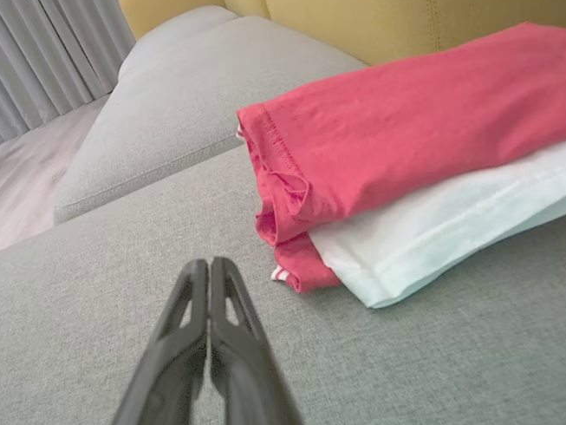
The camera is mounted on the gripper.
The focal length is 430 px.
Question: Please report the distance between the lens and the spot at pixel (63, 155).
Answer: around 224.0 centimeters

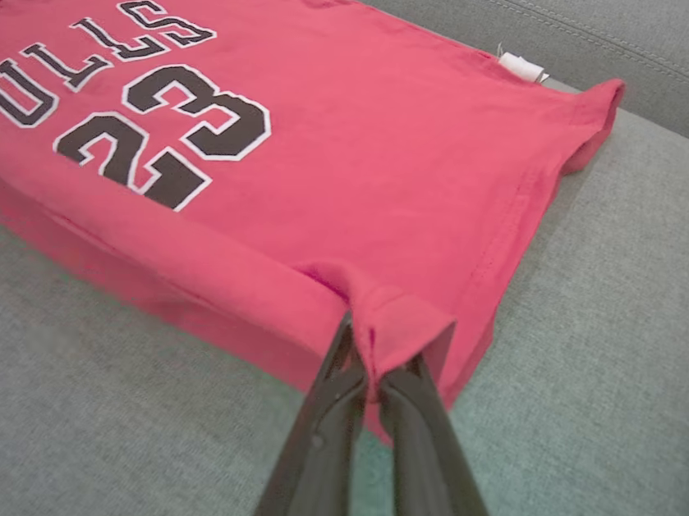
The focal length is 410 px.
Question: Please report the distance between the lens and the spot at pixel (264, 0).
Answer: around 28.4 centimeters

